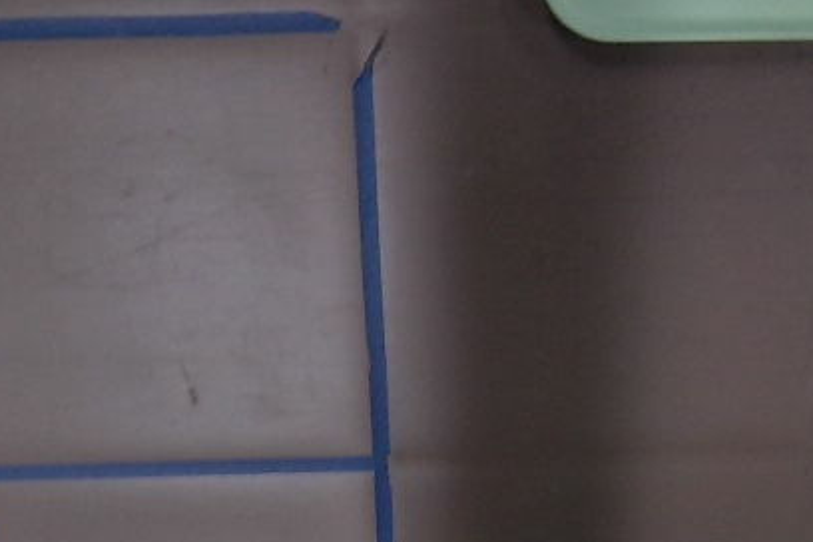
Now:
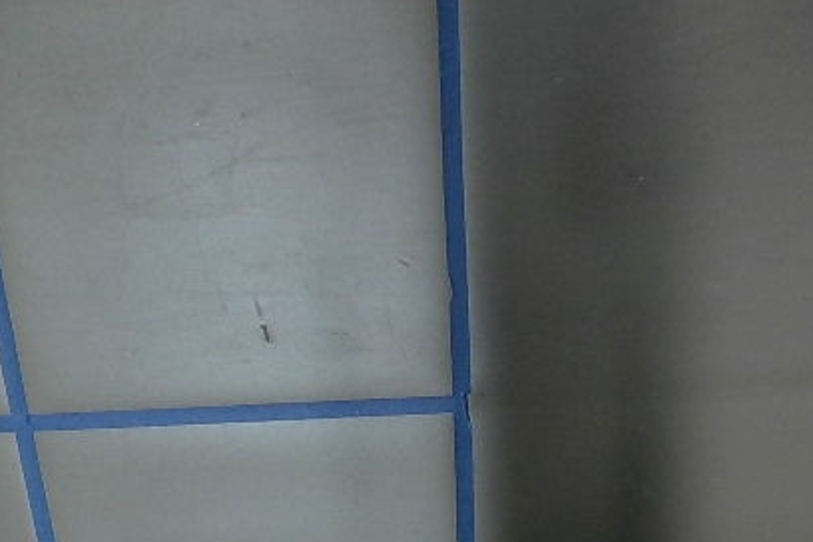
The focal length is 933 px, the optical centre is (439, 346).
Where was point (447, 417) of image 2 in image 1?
[367, 475]
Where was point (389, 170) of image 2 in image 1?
[309, 250]
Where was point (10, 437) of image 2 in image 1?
out of view
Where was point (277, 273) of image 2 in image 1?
[203, 343]
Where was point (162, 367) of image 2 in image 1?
[92, 427]
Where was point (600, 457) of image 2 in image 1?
[511, 514]
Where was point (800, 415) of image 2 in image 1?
[698, 479]
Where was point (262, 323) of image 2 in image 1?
[188, 387]
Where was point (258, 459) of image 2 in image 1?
[186, 511]
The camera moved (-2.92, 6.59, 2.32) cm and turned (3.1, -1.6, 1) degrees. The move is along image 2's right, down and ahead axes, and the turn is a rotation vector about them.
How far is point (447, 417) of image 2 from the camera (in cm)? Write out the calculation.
Same point in image 1: (367, 475)
Lens distortion: small
Corrected for the turn = (367, 475) rotated by (-3.1, 1.6, -1) degrees = (395, 528)
Parallax in y = 528 - 417 = 111 px
Pixels from centre = 528 - 346 = 182 px
Depth = (focal length * move down - pixels from centre * move ahead) / parallax = (933 * 6.59 - 182 * 2.32) / 111 = (6148.47 - 422.24) / 111 = 5726.23 / 111 = 51.6 cm
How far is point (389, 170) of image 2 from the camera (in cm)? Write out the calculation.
Same point in image 1: (309, 250)
Lens distortion: small
Corrected for the turn = (309, 250) rotated by (-3.1, 1.6, -1) degrees = (335, 303)
Parallax in y = 303 - 170 = 133 px
Pixels from centre = 303 - 346 = -43 px
Depth = (focal length * move down - pixels from centre * move ahead) / parallax = (933 * 6.59 - (-43) * 2.32) / 133 = (6148.47 - (-99.76)) / 133 = 6248.23 / 133 = 47.0 cm
